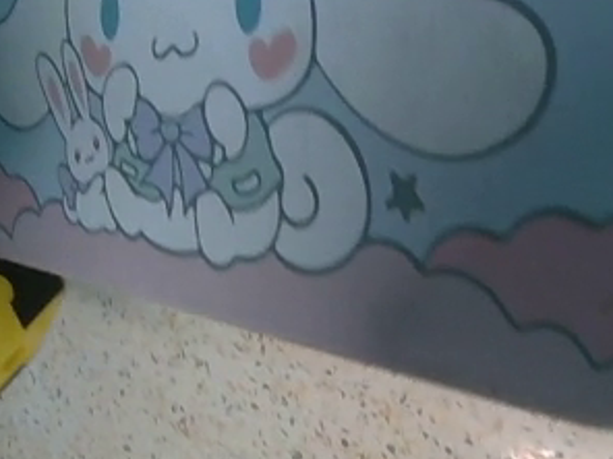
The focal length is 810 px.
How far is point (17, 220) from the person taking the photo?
0.168 m

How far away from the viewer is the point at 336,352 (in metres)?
0.107

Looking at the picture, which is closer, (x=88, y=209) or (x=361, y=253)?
(x=361, y=253)

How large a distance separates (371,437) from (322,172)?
0.396ft

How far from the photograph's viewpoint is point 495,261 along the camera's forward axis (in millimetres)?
87

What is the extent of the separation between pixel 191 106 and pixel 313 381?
0.383 ft

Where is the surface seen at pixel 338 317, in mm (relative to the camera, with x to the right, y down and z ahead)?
(4, 11, 105)

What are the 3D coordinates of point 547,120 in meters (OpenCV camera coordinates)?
(0.025, -0.011, 0.080)

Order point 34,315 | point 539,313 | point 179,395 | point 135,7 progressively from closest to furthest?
point 539,313
point 135,7
point 34,315
point 179,395

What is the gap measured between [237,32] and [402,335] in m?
0.048

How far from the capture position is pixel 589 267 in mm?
79

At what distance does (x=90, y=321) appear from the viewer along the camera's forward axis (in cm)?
30.6

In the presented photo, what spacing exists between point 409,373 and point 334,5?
0.046 metres

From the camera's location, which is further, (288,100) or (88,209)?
(88,209)

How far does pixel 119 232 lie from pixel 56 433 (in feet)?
0.721

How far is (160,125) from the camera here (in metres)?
0.130

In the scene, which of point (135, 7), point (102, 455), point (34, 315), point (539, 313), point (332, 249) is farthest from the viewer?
point (102, 455)

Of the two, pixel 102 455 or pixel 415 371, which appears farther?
pixel 102 455

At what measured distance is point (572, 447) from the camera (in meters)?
0.164

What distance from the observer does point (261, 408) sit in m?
0.239

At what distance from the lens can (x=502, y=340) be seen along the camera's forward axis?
0.287ft

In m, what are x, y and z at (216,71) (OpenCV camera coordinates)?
(-0.012, -0.022, 0.118)

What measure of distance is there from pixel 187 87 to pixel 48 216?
1.94 inches
